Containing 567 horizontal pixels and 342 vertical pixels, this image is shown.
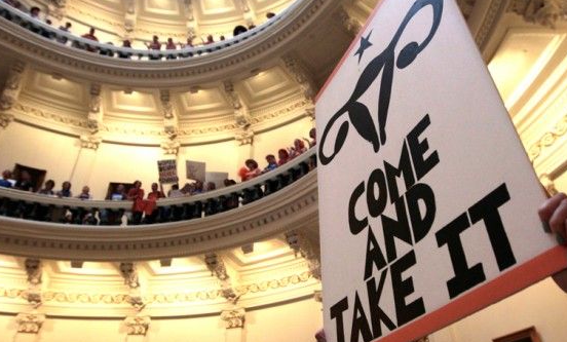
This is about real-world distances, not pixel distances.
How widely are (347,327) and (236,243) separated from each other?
7922 mm

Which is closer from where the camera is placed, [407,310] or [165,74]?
[407,310]

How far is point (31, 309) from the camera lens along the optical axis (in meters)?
10.00

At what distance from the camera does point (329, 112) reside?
2.29 meters

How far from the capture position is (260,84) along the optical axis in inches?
539

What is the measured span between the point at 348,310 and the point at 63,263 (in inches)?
413

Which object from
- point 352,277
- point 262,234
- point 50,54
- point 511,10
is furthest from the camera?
point 50,54

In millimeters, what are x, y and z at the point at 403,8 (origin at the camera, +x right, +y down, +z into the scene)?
(501, -679, 1835)

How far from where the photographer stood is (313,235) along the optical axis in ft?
29.4

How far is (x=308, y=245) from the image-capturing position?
8.89 m

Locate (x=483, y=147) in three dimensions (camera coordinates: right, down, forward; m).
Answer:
(0.55, -0.06, 1.19)

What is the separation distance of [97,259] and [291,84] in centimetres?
737

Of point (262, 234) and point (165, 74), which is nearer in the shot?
point (262, 234)

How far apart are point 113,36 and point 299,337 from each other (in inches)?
529

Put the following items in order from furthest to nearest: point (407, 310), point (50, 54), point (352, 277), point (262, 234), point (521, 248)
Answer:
point (50, 54) → point (262, 234) → point (352, 277) → point (407, 310) → point (521, 248)

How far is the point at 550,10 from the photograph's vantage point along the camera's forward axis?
16.2ft

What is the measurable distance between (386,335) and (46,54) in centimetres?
1386

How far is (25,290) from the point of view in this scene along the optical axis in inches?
400

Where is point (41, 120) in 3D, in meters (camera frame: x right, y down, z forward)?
(-7.21, -1.50, 13.26)

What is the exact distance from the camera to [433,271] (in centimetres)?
123

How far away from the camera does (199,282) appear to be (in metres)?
10.6

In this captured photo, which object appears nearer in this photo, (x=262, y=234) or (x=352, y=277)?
(x=352, y=277)

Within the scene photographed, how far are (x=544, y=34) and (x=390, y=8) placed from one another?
4675 mm
